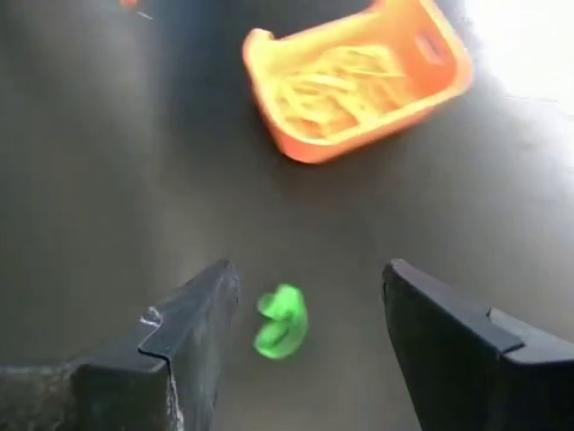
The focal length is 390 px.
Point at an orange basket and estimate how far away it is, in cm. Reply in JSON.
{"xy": [402, 24], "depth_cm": 33.7}
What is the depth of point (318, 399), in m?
0.282
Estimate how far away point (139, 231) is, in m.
0.302
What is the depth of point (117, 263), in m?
0.294
